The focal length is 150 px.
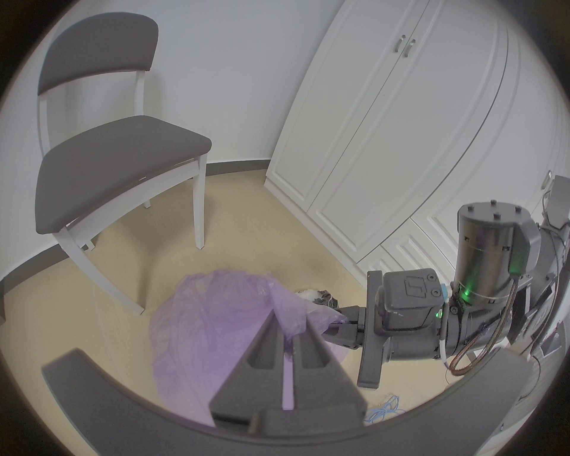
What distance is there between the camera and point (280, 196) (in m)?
1.001

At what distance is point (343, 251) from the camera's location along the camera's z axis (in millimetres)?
810

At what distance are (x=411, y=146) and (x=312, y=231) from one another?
2.157 feet

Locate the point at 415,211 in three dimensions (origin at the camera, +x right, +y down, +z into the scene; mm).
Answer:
(527, -68, 502)

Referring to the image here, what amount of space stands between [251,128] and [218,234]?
2.344 ft

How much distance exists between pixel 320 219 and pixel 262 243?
342 mm

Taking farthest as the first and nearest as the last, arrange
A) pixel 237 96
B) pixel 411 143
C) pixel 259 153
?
1. pixel 259 153
2. pixel 237 96
3. pixel 411 143

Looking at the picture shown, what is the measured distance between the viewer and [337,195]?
28.32 inches

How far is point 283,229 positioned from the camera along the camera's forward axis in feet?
2.812

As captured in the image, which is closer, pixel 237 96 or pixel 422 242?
pixel 422 242

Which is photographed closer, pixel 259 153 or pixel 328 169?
pixel 328 169

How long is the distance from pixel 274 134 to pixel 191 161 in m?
0.924

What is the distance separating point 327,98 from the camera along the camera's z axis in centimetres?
56.8

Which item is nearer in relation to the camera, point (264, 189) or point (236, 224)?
point (236, 224)

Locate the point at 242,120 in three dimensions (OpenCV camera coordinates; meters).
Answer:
(-0.253, -0.656, 0.797)

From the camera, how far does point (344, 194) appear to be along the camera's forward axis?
69.7 centimetres

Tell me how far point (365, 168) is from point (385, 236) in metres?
0.311

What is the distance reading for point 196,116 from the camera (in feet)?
1.965

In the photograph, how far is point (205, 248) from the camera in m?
0.598

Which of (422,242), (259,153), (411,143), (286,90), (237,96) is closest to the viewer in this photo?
(411,143)

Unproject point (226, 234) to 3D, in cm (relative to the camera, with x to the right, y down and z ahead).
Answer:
(-27.1, 2.8, 68.8)

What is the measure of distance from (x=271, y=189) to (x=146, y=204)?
0.753 m

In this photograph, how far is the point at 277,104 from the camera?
846mm
